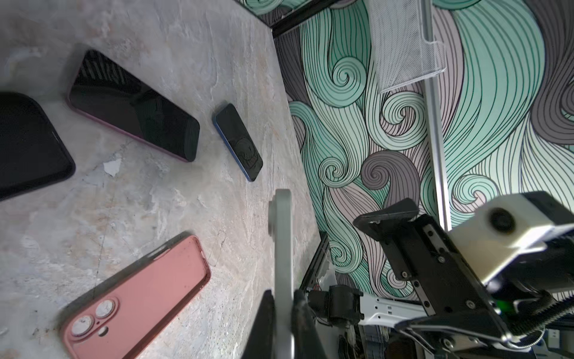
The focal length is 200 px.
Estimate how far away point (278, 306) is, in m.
0.080
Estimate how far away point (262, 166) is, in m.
0.489
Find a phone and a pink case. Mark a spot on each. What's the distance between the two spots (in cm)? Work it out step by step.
Phone: pixel (108, 95), depth ≈ 22.1 cm
Pink case: pixel (146, 301), depth ≈ 23.3 cm
Offset in the image plane ≈ 22.0 cm
Depth offset = 23.3 - 22.1 = 1.2 cm
Straight-line distance = sqrt(offset in the image plane^2 + depth offset^2) = sqrt(22.0^2 + 1.2^2) = 22.0 cm
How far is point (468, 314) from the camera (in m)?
0.164
